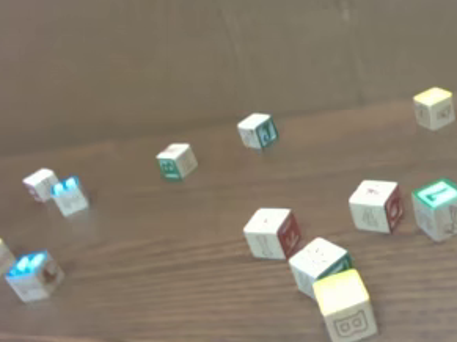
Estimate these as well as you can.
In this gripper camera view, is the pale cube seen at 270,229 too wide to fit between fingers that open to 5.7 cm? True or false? false
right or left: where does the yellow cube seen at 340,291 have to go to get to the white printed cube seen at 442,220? right
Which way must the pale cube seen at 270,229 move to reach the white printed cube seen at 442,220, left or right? right
